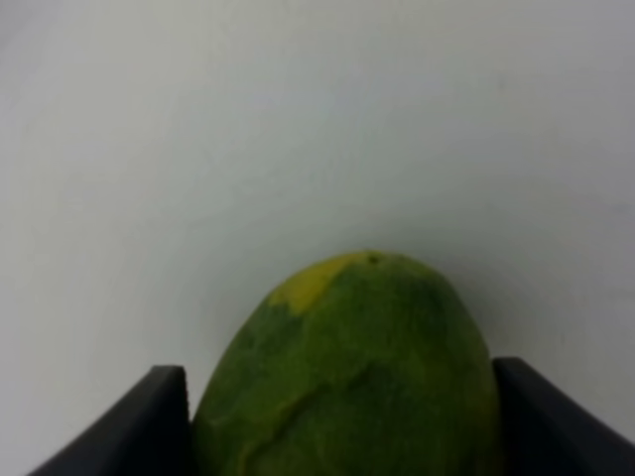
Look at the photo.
1. What's the camera depth reading for pixel (165,40)?
(A) 99.6 centimeters
(B) 26.8 centimeters
(C) 51.6 centimeters
(D) 13.9 centimeters
(D)
2. Determine whether pixel (134,128) or pixel (583,442) is closer to the camera.
(A) pixel (134,128)
(B) pixel (583,442)
(B)
3. How much distance separates the camera from pixel (303,408)?
(A) 2.7 centimeters
(B) 5.1 centimeters
(C) 9.9 centimeters
(D) 19.1 centimeters
(C)
4. Range to pixel (87,298)?
(A) 15.4 centimeters
(B) 32.1 centimeters
(C) 7.4 centimeters
(A)
5. Distance, pixel (24,256) to pixel (134,128)?
(A) 16.5 centimeters
(B) 6.8 centimeters
(C) 10.6 centimeters
(D) 4.4 centimeters
(D)
6. Depth estimate for pixel (24,256), please.
(A) 53.2 centimeters
(B) 99.5 centimeters
(C) 15.2 centimeters
(D) 28.4 centimeters
(C)
